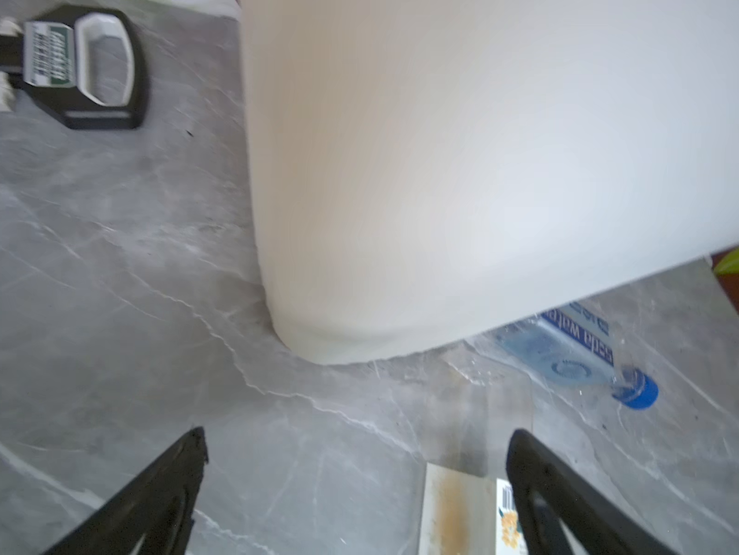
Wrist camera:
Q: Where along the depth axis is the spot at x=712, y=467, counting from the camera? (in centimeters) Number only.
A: 33.5
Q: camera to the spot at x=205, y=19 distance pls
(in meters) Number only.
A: 0.346
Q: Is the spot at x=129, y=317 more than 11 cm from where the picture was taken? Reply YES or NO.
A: YES.
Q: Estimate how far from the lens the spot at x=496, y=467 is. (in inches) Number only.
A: 10.1
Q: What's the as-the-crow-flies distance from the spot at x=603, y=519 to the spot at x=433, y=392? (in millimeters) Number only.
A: 201
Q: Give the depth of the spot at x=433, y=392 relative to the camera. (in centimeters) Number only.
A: 26.2
